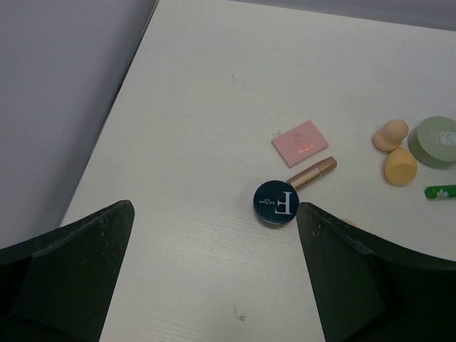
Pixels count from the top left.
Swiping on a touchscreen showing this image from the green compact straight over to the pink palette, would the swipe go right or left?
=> left
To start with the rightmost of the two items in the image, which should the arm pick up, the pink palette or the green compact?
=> the green compact
